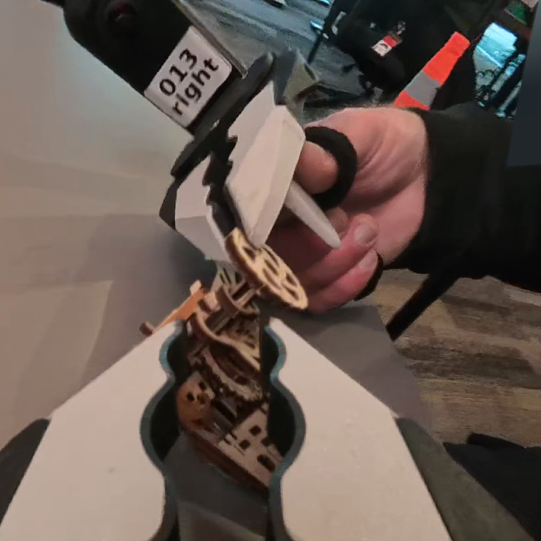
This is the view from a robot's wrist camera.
> Would the surface at [89, 410] be more than 7 centimetres from the camera in this shot?
yes
> If I'm looking through this camera, how far away is the surface at [127, 181]? Round it. Tell me briefly.
Roughly 32 centimetres from the viewpoint.
> Estimate depth: the surface at [188, 502]. Round it. Tell me briefly.
About 17 centimetres from the camera.
